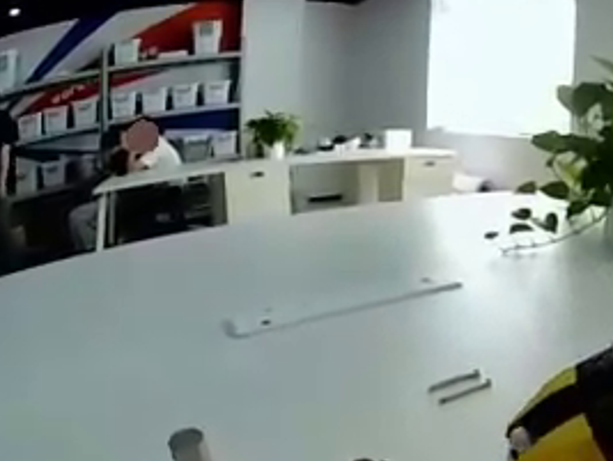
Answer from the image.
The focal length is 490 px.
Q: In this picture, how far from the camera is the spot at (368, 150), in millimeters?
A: Roughly 3764 millimeters.
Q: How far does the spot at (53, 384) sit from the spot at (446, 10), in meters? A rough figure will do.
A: Straight line: 4.63 meters.
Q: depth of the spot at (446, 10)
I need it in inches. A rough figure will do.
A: About 165 inches.
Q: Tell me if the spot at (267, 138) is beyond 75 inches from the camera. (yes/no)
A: Yes.
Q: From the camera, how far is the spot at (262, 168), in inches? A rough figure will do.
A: Depth: 121 inches.
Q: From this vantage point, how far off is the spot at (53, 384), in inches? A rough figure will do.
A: It's 17 inches away.
